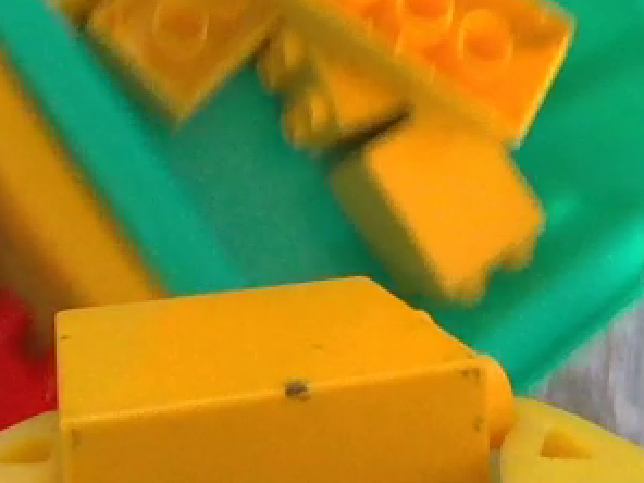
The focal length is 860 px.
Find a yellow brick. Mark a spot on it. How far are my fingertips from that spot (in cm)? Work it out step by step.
Where the fingertips would meet: at (281, 464), depth: about 9.3 cm
Yellow brick: at (281, 462), depth: about 7.3 cm
Ahead = object depth - fingertip depth = 7.3 - 9.3 = -2.0 cm
Right of the fingertips: about 0.0 cm
Down from the fingertips: about -0.8 cm
Distance = sqrt(ahead^2 + right^2 + down^2) = sqrt((-2.0)^2 + 0.0^2 + (-0.8)^2) = 2.2 cm
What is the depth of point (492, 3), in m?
0.19
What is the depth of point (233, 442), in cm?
7.2
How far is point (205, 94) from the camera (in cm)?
21.0
